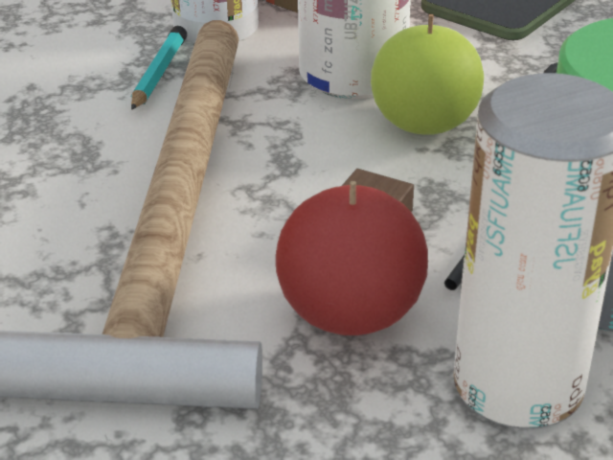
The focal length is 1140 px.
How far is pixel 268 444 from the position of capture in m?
0.446

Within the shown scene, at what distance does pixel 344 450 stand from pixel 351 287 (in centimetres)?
6.5

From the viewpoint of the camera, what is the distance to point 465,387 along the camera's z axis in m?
0.452

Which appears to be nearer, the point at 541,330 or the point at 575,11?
the point at 541,330

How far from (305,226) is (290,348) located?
0.057m

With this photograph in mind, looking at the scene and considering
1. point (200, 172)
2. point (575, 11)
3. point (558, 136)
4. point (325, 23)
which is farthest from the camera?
point (575, 11)

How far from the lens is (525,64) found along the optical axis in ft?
2.240

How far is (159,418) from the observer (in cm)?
45.8

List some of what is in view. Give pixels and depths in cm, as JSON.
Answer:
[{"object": "pencil", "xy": [158, 66], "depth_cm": 66.6}, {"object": "hammer", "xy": [151, 283], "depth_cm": 48.7}]

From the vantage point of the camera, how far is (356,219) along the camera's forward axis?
1.519ft

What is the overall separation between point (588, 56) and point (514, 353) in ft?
0.404

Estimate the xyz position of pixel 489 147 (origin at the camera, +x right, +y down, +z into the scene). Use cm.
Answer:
(6.2, -2.8, 38.4)

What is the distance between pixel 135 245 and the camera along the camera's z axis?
0.509 m

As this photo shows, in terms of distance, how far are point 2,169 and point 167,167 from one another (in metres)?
0.103

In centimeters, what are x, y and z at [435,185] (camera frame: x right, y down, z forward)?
(6.6, -2.3, 58.4)

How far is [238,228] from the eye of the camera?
557 mm

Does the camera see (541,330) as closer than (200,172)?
Yes

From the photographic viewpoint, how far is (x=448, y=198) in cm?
57.5
